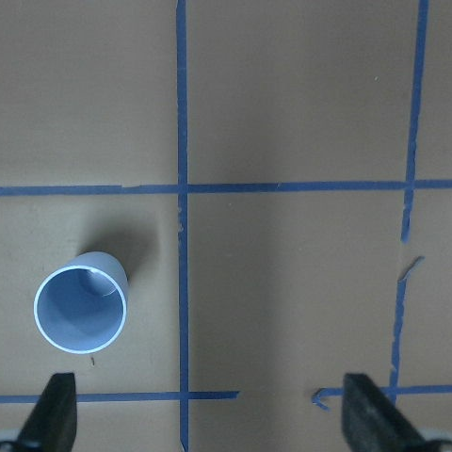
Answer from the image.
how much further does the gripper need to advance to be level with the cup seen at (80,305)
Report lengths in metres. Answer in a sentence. The forward offset of the cup seen at (80,305) from the gripper's fingertips along the approach axis is 0.262 m.
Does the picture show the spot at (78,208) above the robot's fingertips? Yes.
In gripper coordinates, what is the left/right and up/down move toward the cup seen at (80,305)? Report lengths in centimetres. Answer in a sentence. In the gripper's frame, pointing the fingers straight at the cup seen at (80,305) calls for a shift of 10.2 cm to the left and 4.7 cm down.
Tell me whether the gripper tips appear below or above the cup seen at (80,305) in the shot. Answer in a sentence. The gripper tips appear below the cup seen at (80,305) in the shot.
